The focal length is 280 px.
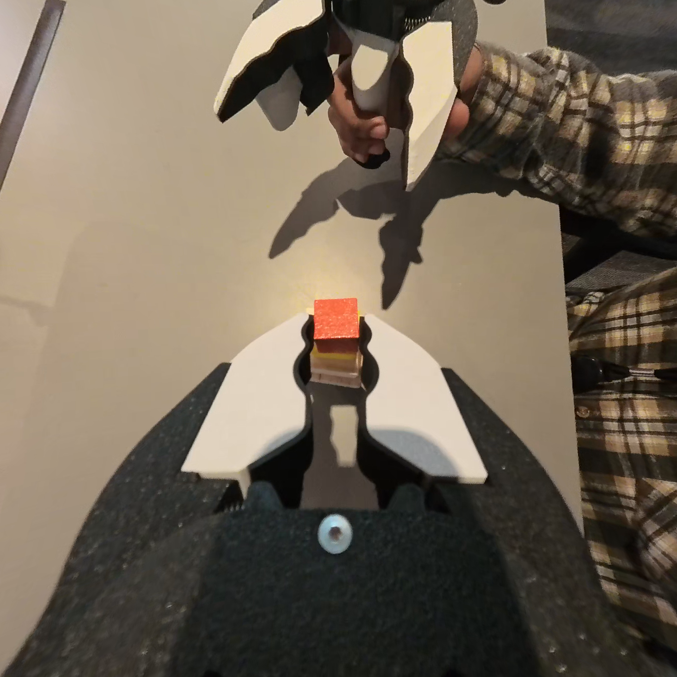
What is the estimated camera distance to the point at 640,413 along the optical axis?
0.843ft

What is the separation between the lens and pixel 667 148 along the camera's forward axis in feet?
0.833

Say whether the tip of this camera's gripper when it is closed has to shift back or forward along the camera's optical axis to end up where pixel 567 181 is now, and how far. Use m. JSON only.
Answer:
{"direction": "forward", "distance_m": 0.136}

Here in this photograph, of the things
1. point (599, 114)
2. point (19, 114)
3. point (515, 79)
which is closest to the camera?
point (515, 79)

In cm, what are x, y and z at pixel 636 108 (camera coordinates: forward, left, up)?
(24.6, -25.9, 19.9)

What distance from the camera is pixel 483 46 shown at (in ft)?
0.707

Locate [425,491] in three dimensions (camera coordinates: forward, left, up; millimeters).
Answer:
(63, -19, -34)

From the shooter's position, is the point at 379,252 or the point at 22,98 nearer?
the point at 379,252

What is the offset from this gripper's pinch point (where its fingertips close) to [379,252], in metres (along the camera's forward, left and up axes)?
(0.141, -0.042, 0.076)

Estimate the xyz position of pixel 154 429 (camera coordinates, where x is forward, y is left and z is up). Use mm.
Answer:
(71, 46, -23)

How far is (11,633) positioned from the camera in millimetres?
219

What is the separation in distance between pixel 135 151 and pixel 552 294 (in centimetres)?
45.3

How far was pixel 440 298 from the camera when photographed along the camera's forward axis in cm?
27.6

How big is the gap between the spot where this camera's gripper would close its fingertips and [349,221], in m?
0.183

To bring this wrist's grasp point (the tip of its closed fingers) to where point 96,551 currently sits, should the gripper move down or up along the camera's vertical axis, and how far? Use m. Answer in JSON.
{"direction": "down", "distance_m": 0.047}

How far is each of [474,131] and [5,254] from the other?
45.5 centimetres

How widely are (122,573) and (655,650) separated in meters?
0.452

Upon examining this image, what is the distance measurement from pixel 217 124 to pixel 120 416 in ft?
1.032

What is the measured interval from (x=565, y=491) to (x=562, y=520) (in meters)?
0.259

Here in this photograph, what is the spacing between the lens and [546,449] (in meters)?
0.250

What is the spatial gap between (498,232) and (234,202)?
27.2 centimetres

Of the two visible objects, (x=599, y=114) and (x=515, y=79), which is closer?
(x=515, y=79)

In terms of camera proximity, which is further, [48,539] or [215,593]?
[48,539]

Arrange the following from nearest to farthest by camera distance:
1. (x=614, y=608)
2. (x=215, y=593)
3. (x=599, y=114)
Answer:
1. (x=215, y=593)
2. (x=599, y=114)
3. (x=614, y=608)

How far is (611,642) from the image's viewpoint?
0.137 ft

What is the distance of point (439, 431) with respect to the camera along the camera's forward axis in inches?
2.85

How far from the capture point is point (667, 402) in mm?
249
